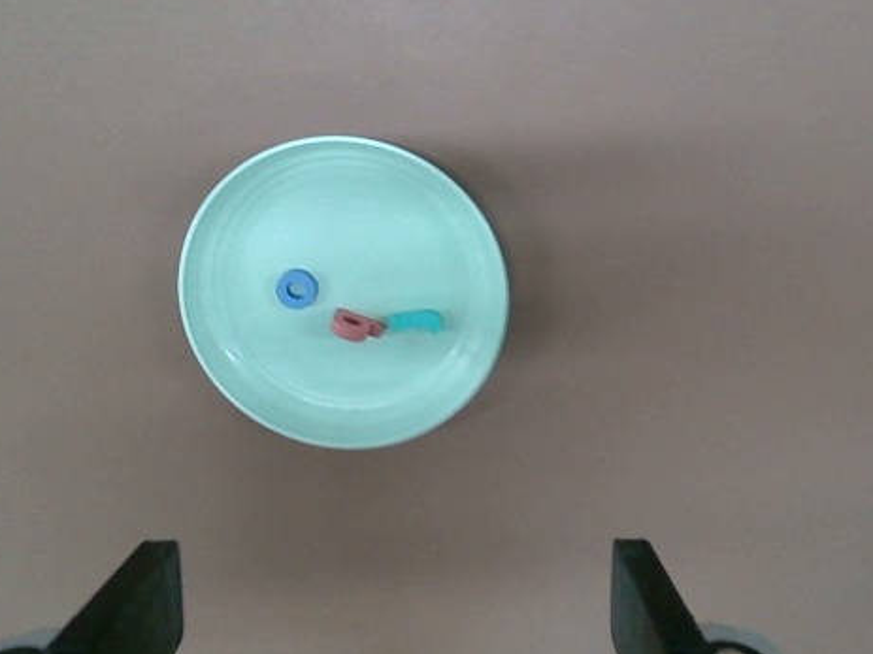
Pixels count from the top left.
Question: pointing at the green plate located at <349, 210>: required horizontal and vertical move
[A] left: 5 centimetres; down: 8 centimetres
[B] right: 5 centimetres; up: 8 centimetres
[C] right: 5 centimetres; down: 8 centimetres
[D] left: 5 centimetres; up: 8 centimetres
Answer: D

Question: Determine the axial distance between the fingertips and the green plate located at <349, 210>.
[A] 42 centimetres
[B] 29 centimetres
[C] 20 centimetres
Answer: B

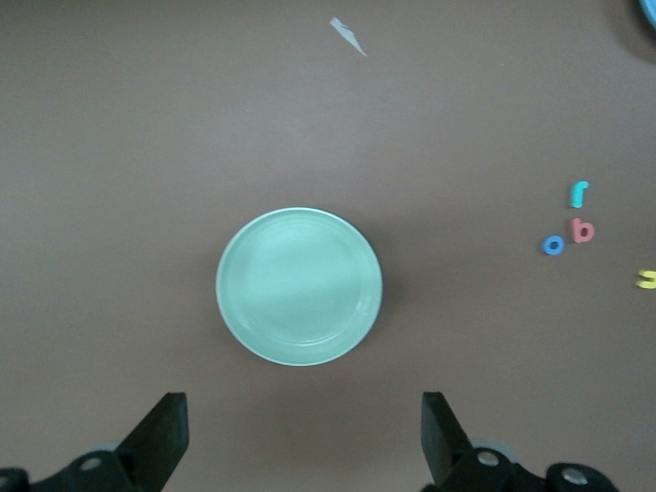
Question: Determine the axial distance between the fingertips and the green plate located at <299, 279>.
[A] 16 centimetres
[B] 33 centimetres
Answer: B

